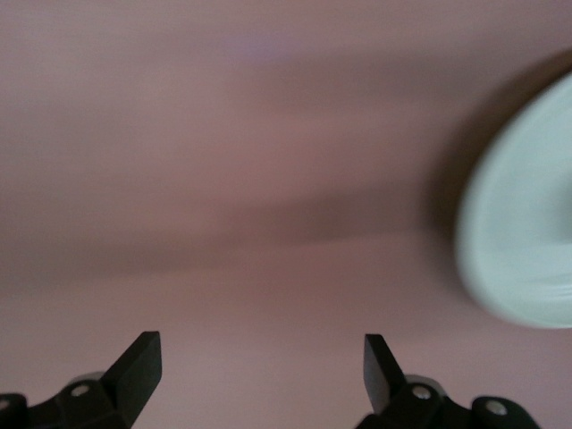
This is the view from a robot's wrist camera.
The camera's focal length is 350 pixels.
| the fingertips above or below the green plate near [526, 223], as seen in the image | Below. |
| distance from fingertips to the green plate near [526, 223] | 23cm. |
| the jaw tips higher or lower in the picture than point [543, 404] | Higher. |
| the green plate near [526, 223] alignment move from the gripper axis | Right: 20cm, up: 4cm. |
